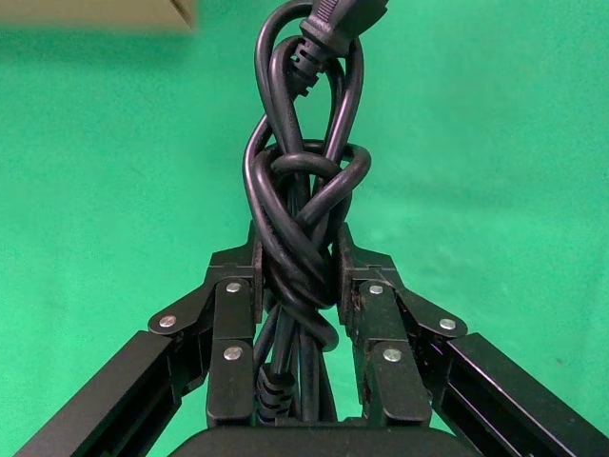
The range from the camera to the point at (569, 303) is 267 mm.
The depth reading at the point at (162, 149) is 263 mm.
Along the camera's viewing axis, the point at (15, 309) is 275 mm out.
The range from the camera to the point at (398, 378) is 91 mm.
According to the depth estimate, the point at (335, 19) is 129 mm from the camera.
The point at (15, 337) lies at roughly 276 mm from the camera.
